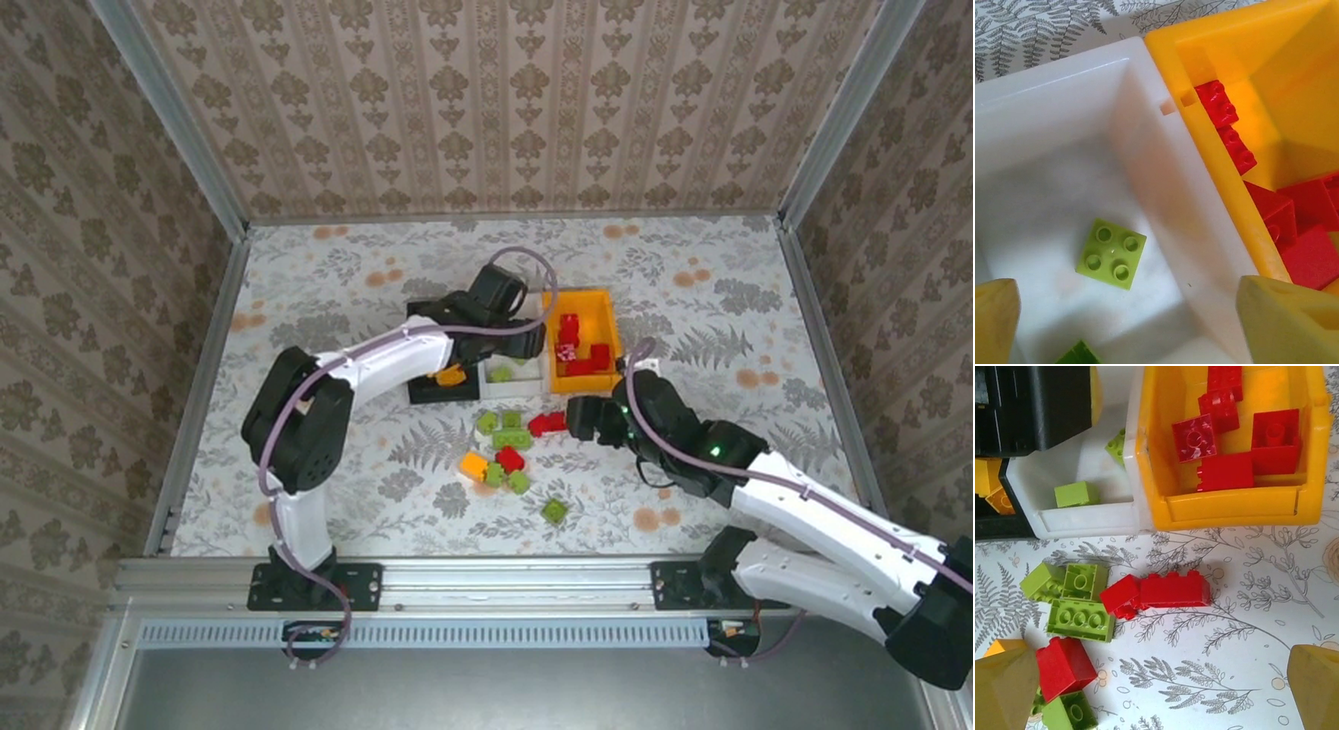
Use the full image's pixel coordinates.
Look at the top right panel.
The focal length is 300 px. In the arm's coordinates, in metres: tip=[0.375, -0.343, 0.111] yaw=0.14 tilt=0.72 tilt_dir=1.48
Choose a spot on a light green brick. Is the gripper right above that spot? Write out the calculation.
Light green brick: pixel (1112, 254)
Spot straight below the gripper: (1102, 276)
Error right in the image ≈ 0.006 m
Error up in the image ≈ 0.011 m
Image right, in the arm's axes = (cos(yaw), sin(yaw)) = (cos(0.14), sin(0.14)) = (0.990, 0.140)
Image up, in the arm's axes = (-sin(yaw), cos(yaw)) = (-0.140, 0.990)
Move = error right × image right + error up × image up = 0.006 × (0.990, 0.140) + 0.011 × (-0.140, 0.990) = (0.004, 0.012) m
New position = tip + move = (0.375, -0.343) + (0.004, 0.012) = (0.379, -0.331) m
Distance to move = √(0.004² + 0.012²) = 0.013 m
Lined up (within 0.02 m)? 0.013 < 0.02, so yes
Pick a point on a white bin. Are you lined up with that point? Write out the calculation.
White bin: pixel (1028, 113)
Spot straight below the gripper: (1102, 276)
Error right in the image ≈ -0.037 m
Error up in the image ≈ 0.071 m
Image right, in the arm's axes = (cos(yaw), sin(yaw)) = (cos(0.14), sin(0.14)) = (0.990, 0.140)
Image up, in the arm's axes = (-sin(yaw), cos(yaw)) = (-0.140, 0.990)
Move = error right × image right + error up × image up = -0.037 × (0.990, 0.140) + 0.071 × (-0.140, 0.990) = (-0.047, 0.065) m
New position = tip + move = (0.375, -0.343) + (-0.047, 0.065) = (0.328, -0.278) m
Distance to move = √((-0.047)² + 0.065²) = 0.080 m
Lined up (within 0.02 m)? 0.080 ≥ 0.02, so no
